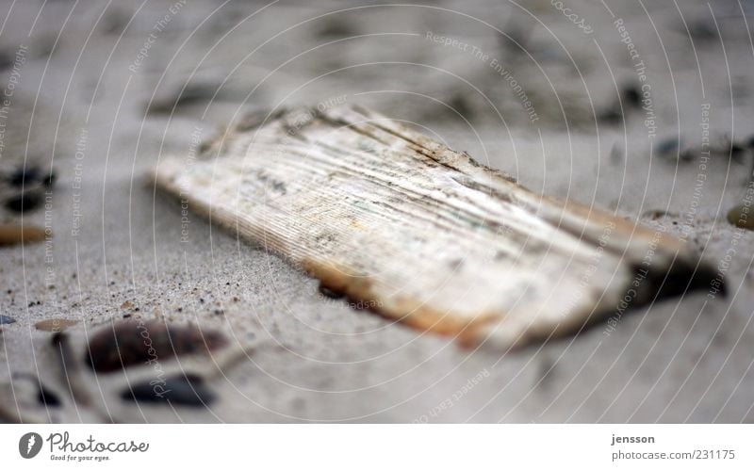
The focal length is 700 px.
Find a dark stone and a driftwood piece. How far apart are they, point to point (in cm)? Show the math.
Dark stone: pixel (146, 343), depth ≈ 14.8 cm
Driftwood piece: pixel (422, 227), depth ≈ 14.8 cm
Gap across the image ≈ 6.3 cm
Depth gap = 14.8 − 14.8 = 0.0 cm
Straight-line distance = √(gap across the image² + depth gap²) = √(6.3² + 0.0²) = 6.3 cm
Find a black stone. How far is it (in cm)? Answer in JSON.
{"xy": [172, 392], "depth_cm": 14.9}
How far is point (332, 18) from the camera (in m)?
0.158
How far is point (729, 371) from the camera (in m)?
0.152
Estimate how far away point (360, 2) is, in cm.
15.8
